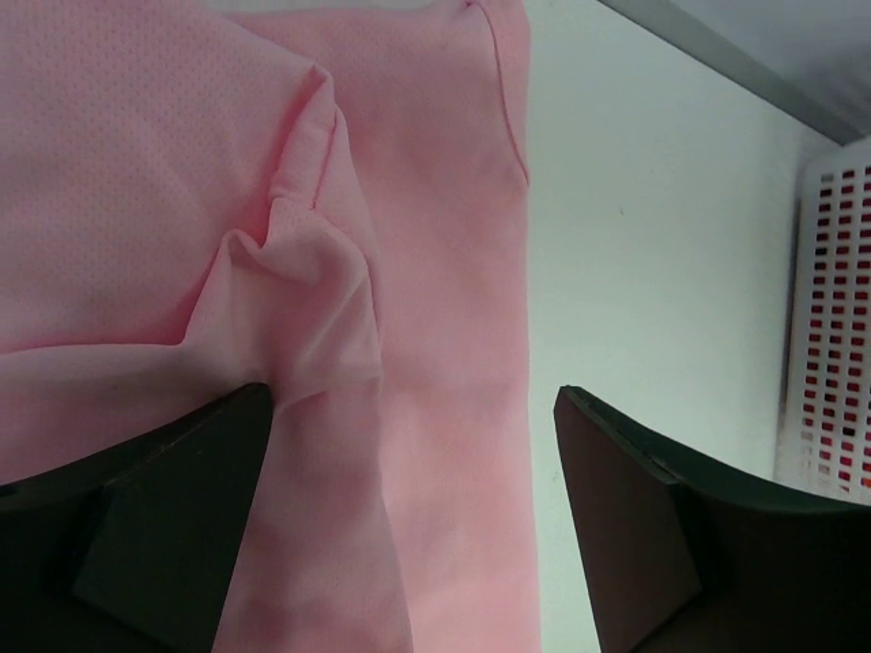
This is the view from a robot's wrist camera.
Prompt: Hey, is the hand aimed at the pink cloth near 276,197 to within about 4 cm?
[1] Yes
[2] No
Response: [2]

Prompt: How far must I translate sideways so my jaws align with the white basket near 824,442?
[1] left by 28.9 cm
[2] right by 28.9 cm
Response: [2]

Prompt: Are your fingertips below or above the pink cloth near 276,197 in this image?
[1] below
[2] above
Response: [1]

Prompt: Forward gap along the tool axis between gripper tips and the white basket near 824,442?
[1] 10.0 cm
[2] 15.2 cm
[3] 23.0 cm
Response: [1]

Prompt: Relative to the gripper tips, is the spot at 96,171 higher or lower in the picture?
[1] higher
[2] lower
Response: [1]

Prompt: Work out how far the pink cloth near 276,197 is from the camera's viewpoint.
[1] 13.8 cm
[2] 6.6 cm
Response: [1]

